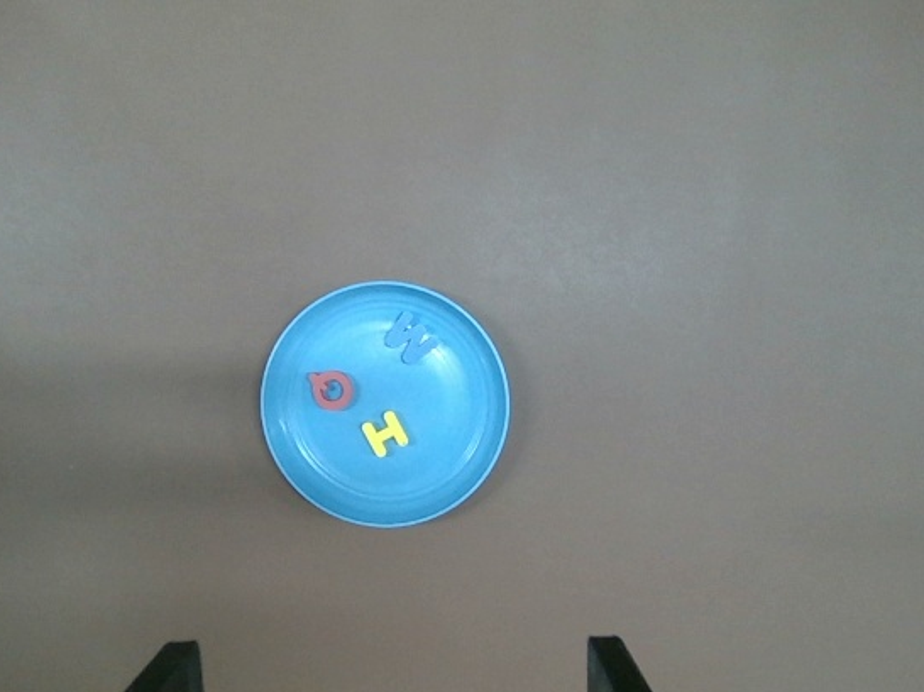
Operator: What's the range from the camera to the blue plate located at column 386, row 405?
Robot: About 53.9 cm.
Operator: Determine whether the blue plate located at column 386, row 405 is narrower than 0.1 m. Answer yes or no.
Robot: No.
